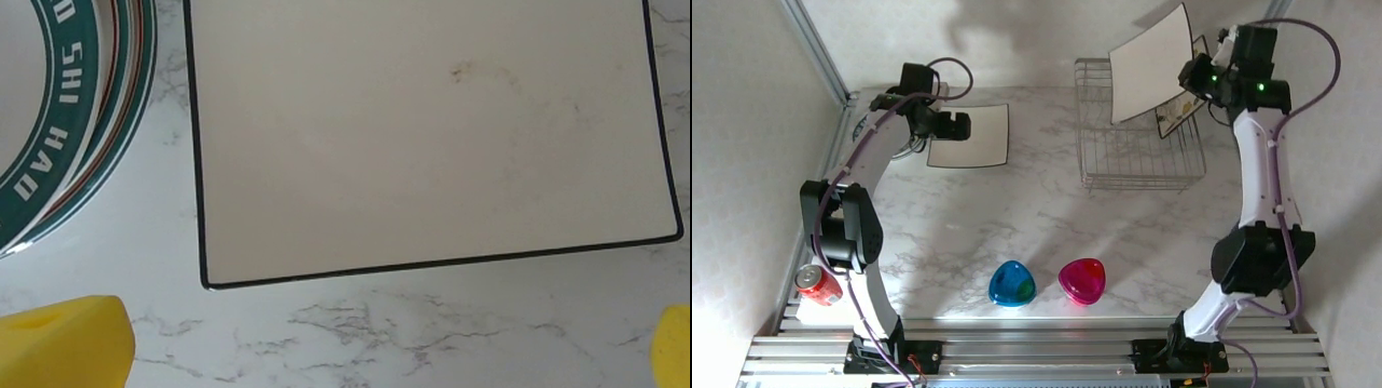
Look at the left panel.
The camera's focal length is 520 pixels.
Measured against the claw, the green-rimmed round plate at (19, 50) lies left.
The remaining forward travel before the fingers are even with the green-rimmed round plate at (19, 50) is 14 centimeters.
